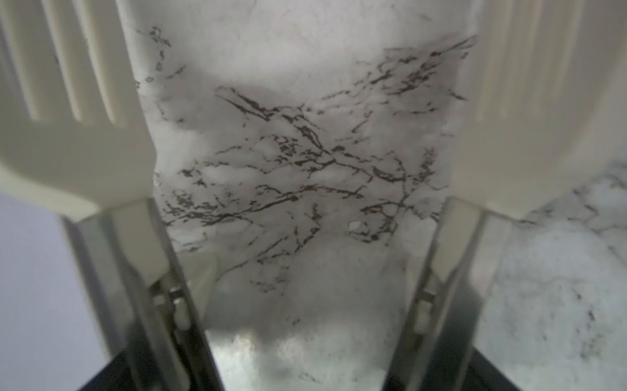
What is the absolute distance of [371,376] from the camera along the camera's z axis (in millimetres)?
107

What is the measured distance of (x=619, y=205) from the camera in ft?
0.320

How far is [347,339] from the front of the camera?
0.104 metres

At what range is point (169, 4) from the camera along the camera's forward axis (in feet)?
0.275

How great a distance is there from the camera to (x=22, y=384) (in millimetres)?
101

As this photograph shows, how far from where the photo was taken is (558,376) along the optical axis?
108 millimetres

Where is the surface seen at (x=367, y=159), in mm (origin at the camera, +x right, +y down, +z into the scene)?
(18, -12, 94)

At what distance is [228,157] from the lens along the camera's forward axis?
9.3 centimetres

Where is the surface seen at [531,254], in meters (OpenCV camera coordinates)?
(0.076, 0.019, 0.100)

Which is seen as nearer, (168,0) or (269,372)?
(168,0)

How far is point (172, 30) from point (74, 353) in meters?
0.115

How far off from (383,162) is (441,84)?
0.103 feet

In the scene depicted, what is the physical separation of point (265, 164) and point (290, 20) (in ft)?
0.153

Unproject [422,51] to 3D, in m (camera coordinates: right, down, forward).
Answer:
(0.036, -0.046, 0.088)

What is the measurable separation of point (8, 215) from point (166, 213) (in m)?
0.055

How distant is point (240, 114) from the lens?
90 millimetres

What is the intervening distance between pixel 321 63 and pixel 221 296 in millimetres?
86

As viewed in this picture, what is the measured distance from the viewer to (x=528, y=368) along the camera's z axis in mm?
107

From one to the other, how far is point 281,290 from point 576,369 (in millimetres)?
110
